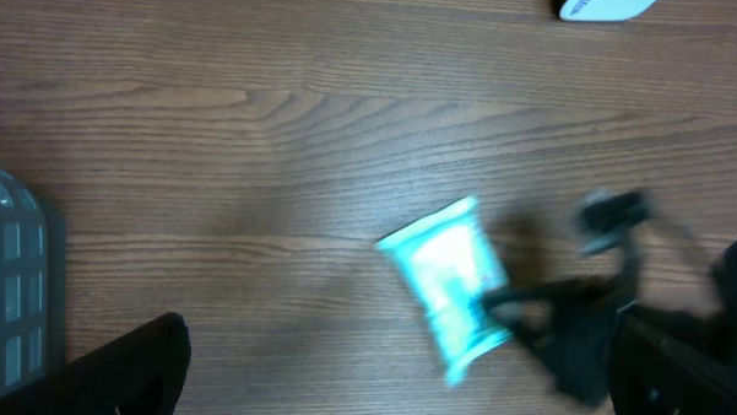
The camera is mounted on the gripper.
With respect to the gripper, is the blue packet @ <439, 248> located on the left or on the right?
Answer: To reach the blue packet @ <439, 248>, the hand has to go right.
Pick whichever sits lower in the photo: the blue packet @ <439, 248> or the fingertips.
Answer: The fingertips are lower in the photo.
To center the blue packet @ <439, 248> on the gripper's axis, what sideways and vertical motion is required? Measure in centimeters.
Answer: To line the gripper up with the blue packet @ <439, 248> in its own frame, it should move 4.2 cm right and 12.2 cm down.
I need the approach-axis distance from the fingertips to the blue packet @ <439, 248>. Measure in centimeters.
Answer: The approach-axis offset between the TCP and the blue packet @ <439, 248> is 22.0 cm.
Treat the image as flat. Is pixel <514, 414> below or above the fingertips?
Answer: Pixel <514, 414> appears below the fingertips in the image.
